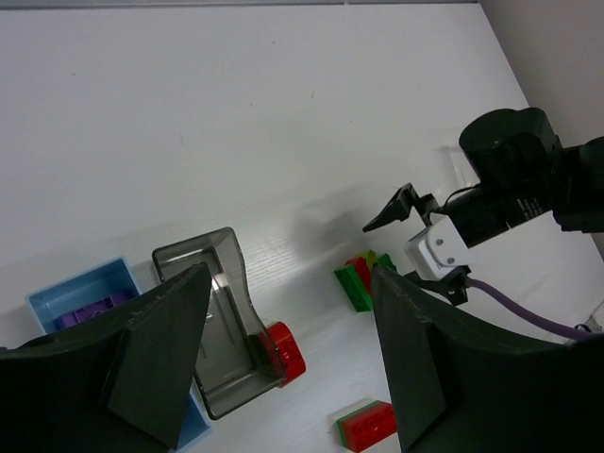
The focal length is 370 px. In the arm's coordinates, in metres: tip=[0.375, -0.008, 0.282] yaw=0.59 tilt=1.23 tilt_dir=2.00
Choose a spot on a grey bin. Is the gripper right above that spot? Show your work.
Grey bin: pixel (218, 330)
Going straight down, the gripper lands at: (191, 323)
Offset right in the image: about 0.030 m
Offset up in the image: about -0.007 m
Image right, in the arm's axes = (cos(yaw), sin(yaw)) = (cos(0.59), sin(0.59)) = (0.831, 0.556)
Image up, in the arm's axes = (-sin(yaw), cos(yaw)) = (-0.556, 0.831)
Move = offset right * image right + offset up * image up = 0.030 * (0.831, 0.556) + (-0.007) * (-0.556, 0.831) = (0.029, 0.011) m
New position = tip + move = (0.375, -0.008) + (0.029, 0.011) = (0.404, 0.003) m
Length of the move = sqrt(0.029^2 + 0.011^2) = 0.031 m
Lined up (within 0.02 m)? 0.031 >= 0.02, so no
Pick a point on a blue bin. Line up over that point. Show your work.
Blue bin: pixel (57, 303)
Going straight down, the gripper lands at: (191, 323)
Offset right in the image: about -0.122 m
Offset up in the image: about 0.013 m
Image right, in the arm's axes = (cos(yaw), sin(yaw)) = (cos(0.59), sin(0.59)) = (0.831, 0.556)
Image up, in the arm's axes = (-sin(yaw), cos(yaw)) = (-0.556, 0.831)
Move = offset right * image right + offset up * image up = -0.122 * (0.831, 0.556) + 0.013 * (-0.556, 0.831) = (-0.109, -0.057) m
New position = tip + move = (0.375, -0.008) + (-0.109, -0.057) = (0.266, -0.065) m
Length of the move = sqrt((-0.109)^2 + (-0.057)^2) = 0.123 m
Lined up before the move (within 0.02 m)? 0.123 >= 0.02, so no
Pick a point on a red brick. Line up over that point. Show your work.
Red brick: pixel (282, 349)
Going straight down, the gripper lands at: (191, 323)
Offset right in the image: about 0.091 m
Offset up in the image: about -0.027 m
Image right, in the arm's axes = (cos(yaw), sin(yaw)) = (cos(0.59), sin(0.59)) = (0.831, 0.556)
Image up, in the arm's axes = (-sin(yaw), cos(yaw)) = (-0.556, 0.831)
Move = offset right * image right + offset up * image up = 0.091 * (0.831, 0.556) + (-0.027) * (-0.556, 0.831) = (0.091, 0.028) m
New position = tip + move = (0.375, -0.008) + (0.091, 0.028) = (0.466, 0.020) m
Length of the move = sqrt(0.091^2 + 0.028^2) = 0.095 m
Lined up before the move (within 0.02 m)? 0.095 >= 0.02, so no
